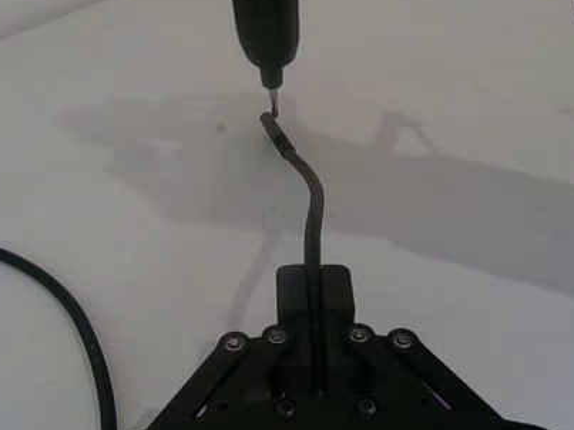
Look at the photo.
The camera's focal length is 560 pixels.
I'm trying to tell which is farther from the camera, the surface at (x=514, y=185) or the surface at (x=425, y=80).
The surface at (x=425, y=80) lies farther out.
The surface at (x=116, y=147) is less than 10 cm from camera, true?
no
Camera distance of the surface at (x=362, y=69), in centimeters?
Roughly 32.5 cm from the viewpoint.
